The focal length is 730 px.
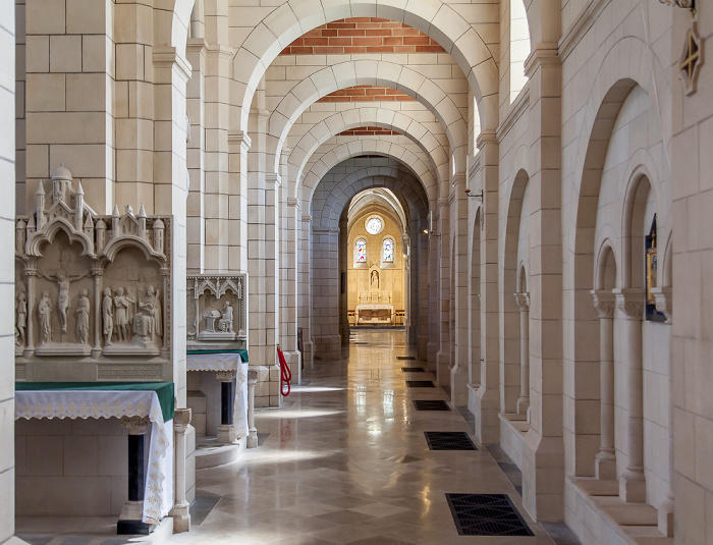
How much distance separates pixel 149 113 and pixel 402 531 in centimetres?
426

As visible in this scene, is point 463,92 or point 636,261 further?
point 463,92

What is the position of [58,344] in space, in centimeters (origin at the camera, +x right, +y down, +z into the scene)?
(-238, 58, 584)

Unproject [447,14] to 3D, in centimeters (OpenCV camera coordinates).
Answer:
(127, -360, 1019)

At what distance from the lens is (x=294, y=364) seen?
16750 mm

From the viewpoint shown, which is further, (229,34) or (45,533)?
(229,34)

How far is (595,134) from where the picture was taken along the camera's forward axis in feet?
18.9

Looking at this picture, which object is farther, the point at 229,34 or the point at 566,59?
the point at 229,34

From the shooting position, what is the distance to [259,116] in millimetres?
13156

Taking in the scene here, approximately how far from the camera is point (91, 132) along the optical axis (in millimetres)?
5996

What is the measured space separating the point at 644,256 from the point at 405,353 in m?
19.7

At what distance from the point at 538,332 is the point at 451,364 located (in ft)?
30.8

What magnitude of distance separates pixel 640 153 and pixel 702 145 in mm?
2175

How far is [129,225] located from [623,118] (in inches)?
154

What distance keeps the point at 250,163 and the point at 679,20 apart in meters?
10.4

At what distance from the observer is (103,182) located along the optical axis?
6000 mm

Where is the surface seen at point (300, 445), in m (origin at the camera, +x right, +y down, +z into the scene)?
(-0.76, 2.37, 9.98)

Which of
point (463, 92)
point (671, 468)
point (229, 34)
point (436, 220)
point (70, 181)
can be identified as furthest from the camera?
point (436, 220)

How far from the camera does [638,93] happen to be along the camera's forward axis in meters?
5.18

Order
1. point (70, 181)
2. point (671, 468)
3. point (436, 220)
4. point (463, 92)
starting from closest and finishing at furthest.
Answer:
point (671, 468) < point (70, 181) < point (463, 92) < point (436, 220)

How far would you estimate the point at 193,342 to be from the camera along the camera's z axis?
9125 mm

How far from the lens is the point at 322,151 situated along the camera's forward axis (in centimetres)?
1988

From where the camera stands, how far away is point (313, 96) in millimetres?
13938
